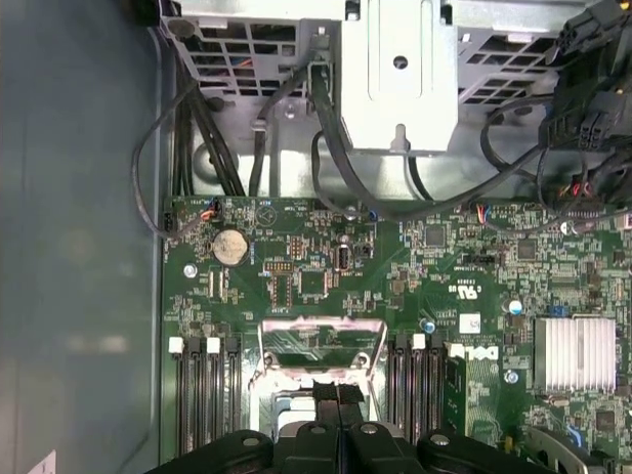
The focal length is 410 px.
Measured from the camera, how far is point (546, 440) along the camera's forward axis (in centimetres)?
20.9

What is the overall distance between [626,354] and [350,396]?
8.53 inches

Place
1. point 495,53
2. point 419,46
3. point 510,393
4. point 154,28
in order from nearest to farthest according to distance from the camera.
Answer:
point 419,46 → point 495,53 → point 154,28 → point 510,393

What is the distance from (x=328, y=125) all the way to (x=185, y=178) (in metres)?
0.119

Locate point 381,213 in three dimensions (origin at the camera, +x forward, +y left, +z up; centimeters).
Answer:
(21.9, -3.5, 1.3)

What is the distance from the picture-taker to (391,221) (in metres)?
0.248

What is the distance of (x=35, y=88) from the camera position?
0.125m

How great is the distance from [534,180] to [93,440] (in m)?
0.269

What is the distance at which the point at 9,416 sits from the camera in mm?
113

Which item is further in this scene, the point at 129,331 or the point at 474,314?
the point at 474,314

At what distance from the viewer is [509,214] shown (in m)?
0.253

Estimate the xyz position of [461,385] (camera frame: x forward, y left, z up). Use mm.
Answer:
(218, -79, -81)

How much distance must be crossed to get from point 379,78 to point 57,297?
0.477ft

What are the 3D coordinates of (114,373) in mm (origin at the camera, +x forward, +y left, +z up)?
(180, 91, -62)

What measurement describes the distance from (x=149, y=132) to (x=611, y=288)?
0.290 metres

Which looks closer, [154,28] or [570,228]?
[154,28]

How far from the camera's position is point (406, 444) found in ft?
0.325

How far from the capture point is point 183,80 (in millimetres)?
237

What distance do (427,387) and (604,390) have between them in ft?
0.376

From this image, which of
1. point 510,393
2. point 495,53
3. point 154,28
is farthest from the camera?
point 510,393

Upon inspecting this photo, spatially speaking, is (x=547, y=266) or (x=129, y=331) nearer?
(x=129, y=331)

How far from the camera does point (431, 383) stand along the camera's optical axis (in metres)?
0.243

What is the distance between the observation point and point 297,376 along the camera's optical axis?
0.763 feet
